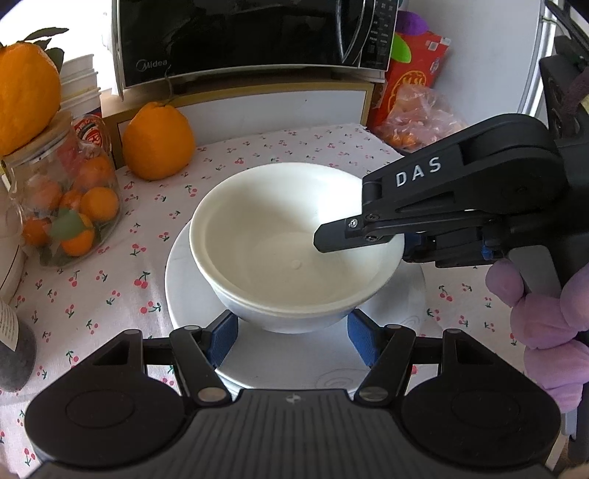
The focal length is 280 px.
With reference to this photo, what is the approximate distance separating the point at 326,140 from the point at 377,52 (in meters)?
0.196

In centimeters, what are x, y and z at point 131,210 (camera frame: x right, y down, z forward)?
(-17.1, -4.3, 25.5)

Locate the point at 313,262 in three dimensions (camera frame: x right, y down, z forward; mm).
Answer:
(13, 8, 169)

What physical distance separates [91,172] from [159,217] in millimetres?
88

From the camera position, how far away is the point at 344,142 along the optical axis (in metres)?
0.416

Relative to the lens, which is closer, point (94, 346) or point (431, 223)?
point (431, 223)

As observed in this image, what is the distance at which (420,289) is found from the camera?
0.166 metres

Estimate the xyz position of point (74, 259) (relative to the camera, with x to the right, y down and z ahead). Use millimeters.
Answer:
(-207, 8, 200)

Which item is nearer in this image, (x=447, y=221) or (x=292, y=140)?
(x=447, y=221)

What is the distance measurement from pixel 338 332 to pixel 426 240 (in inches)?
3.08

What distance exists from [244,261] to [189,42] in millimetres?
285

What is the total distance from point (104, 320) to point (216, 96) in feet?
1.107

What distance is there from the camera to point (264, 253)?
0.171 metres

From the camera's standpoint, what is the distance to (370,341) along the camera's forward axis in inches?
4.01

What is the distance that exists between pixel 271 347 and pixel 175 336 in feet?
0.213

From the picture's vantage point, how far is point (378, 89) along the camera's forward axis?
1.917ft

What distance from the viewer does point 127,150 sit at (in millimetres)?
267

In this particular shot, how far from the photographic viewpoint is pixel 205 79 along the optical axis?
366 millimetres

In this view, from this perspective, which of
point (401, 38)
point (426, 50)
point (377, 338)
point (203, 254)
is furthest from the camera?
point (426, 50)

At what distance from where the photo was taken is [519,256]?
0.107 m

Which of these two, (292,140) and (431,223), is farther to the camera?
(292,140)

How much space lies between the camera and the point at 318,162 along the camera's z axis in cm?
35.9

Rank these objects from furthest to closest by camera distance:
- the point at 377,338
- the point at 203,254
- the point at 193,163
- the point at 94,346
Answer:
the point at 193,163
the point at 94,346
the point at 203,254
the point at 377,338
